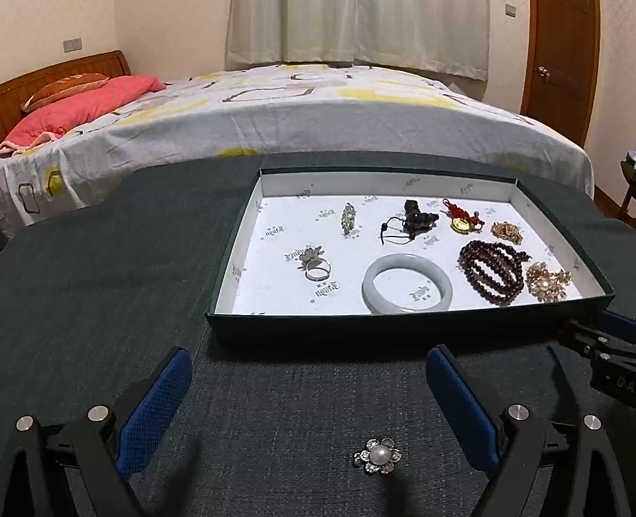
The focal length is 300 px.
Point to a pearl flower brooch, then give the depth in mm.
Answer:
[377, 455], 125 mm

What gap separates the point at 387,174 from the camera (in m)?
0.324

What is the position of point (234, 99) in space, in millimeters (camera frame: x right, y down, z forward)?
(-192, -374, 615)

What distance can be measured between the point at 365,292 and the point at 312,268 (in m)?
0.050

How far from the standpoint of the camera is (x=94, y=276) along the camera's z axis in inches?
9.26

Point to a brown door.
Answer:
[562,35]

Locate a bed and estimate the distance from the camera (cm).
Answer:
(309, 114), 50.6 cm

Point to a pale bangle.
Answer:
[405, 285]

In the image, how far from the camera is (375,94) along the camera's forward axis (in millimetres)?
565

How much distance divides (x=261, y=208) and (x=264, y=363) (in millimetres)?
187

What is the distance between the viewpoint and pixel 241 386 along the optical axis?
0.162 metres

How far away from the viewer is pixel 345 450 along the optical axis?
0.133m

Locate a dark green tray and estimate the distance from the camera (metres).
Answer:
(407, 326), 0.164 metres

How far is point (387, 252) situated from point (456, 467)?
18.1 cm

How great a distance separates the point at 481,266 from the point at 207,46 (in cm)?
207.2

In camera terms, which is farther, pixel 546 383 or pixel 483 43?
pixel 483 43

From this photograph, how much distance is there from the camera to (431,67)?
4.837ft

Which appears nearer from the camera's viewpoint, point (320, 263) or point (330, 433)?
point (330, 433)

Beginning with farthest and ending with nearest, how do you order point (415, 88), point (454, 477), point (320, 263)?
1. point (415, 88)
2. point (320, 263)
3. point (454, 477)

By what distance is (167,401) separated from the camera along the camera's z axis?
8.4 cm

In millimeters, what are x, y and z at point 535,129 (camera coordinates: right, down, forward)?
(470, -283, 478)

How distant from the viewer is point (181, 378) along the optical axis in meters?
0.097
